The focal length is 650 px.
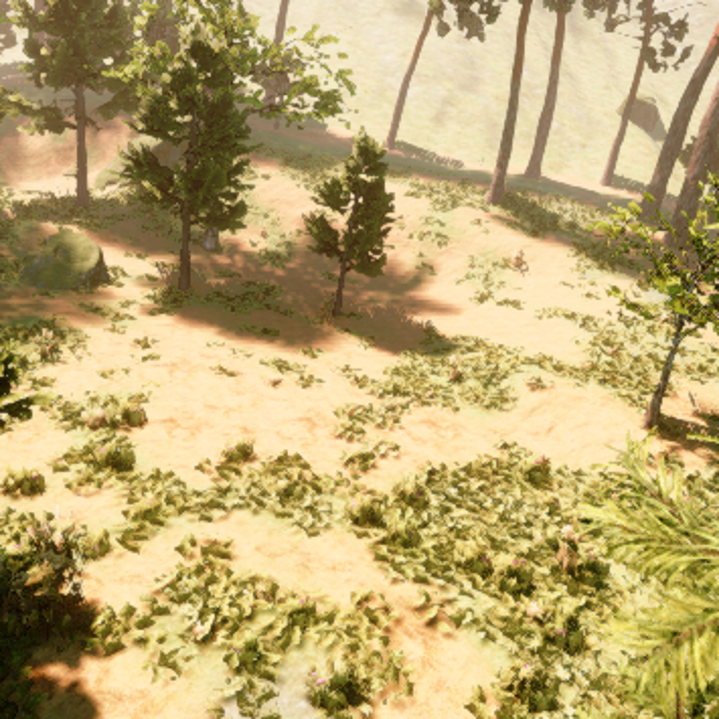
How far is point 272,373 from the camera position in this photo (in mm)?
17077

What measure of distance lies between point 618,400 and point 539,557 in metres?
6.61

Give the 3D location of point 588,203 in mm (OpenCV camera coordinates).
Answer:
(13093, -9039, 36791)

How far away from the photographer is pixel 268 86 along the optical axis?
42374 mm

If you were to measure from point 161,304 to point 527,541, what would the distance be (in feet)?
46.1

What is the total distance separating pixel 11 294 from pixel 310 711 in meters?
16.8

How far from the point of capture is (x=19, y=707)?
7.48 meters

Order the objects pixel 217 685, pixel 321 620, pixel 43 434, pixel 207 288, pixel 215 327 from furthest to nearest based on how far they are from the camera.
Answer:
pixel 207 288 > pixel 215 327 > pixel 43 434 > pixel 321 620 > pixel 217 685

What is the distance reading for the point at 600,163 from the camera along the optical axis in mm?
53699

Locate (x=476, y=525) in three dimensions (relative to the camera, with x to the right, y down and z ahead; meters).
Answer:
(2.10, 2.93, 12.01)

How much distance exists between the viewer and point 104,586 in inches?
368

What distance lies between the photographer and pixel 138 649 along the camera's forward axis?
842cm

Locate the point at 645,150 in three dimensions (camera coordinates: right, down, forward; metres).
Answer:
(25.64, -18.90, 57.43)

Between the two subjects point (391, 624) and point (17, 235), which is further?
point (17, 235)

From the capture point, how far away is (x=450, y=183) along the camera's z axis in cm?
3481

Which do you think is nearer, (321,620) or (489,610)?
(321,620)

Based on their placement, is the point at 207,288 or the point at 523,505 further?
the point at 207,288

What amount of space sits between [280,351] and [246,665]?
10985 mm

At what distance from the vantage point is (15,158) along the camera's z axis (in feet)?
119

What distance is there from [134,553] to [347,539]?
11.0ft

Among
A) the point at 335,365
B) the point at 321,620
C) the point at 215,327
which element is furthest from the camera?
the point at 215,327

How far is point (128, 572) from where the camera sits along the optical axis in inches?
380

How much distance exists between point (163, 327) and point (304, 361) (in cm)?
452
